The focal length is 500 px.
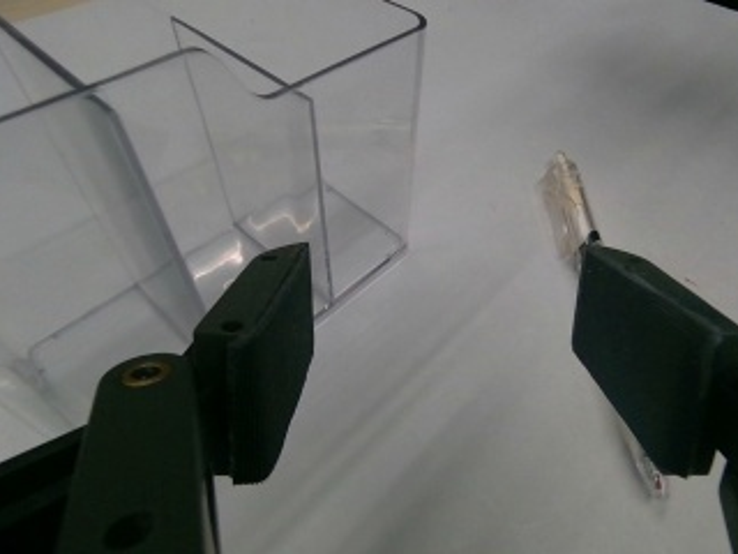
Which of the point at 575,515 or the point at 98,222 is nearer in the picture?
the point at 98,222

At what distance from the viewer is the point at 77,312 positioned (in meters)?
0.107

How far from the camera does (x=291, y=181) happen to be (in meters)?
0.127

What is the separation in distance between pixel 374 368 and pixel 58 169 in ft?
0.348

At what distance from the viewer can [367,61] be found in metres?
0.120

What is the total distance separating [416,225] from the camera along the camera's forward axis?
0.676 feet

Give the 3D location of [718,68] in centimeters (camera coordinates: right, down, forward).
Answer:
(21.8, -13.1, 29.3)

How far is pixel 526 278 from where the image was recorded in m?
0.187

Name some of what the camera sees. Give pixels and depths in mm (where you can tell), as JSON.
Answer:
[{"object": "clear box", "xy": [155, 183]}, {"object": "pen", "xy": [573, 208], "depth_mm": 207}]

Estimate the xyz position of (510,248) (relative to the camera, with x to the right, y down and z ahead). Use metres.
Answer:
(0.057, -0.012, 0.197)

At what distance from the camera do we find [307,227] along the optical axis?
0.472 ft

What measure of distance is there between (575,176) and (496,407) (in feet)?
0.380

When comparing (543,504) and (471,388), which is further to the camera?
(471,388)

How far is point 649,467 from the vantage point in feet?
0.461

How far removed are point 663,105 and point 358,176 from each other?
0.704ft

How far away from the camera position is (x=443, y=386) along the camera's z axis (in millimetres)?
159

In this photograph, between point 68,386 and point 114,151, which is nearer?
point 114,151
